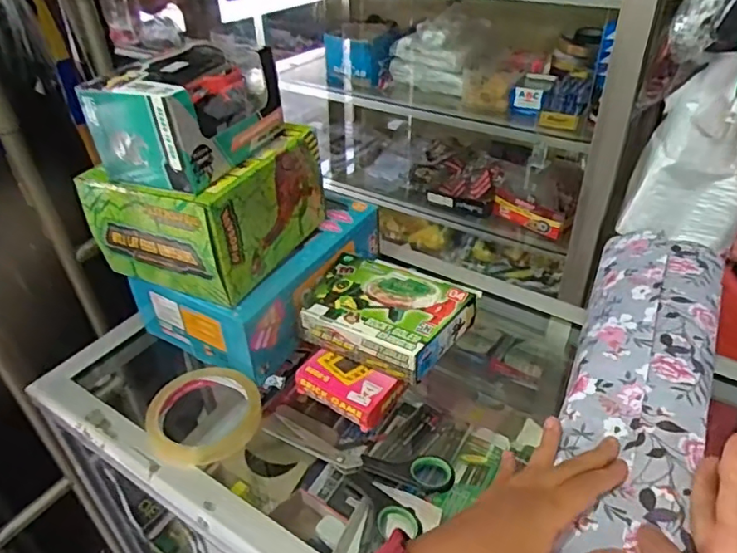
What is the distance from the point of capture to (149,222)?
446 millimetres

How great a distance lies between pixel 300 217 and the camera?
532 millimetres

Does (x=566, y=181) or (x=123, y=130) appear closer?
(x=123, y=130)

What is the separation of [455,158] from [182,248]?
2.995 feet

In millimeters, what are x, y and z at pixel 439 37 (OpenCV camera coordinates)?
(133, -447, 1030)

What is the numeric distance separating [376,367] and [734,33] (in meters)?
0.621

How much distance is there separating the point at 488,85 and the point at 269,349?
2.407ft

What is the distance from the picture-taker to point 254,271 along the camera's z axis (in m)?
0.484

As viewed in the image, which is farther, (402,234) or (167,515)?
(402,234)

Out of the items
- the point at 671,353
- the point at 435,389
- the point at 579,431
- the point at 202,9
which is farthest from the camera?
the point at 202,9

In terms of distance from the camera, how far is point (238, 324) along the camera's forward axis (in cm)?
46.5

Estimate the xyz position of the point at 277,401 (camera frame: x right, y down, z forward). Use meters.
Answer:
(-0.123, 0.169, 0.743)

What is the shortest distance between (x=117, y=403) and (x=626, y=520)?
62.3cm

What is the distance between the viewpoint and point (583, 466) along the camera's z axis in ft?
1.165

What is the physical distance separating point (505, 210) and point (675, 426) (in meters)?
0.789

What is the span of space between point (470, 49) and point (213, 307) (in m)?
0.819

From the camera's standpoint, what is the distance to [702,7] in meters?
0.715

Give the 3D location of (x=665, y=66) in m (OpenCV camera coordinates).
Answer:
(0.420, -0.297, 0.777)

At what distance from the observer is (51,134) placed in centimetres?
63.5

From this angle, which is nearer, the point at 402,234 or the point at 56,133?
the point at 56,133

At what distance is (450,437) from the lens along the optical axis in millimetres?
694

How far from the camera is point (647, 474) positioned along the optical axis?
0.356 m

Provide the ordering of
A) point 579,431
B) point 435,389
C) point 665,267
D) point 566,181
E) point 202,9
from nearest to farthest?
1. point 579,431
2. point 665,267
3. point 566,181
4. point 435,389
5. point 202,9
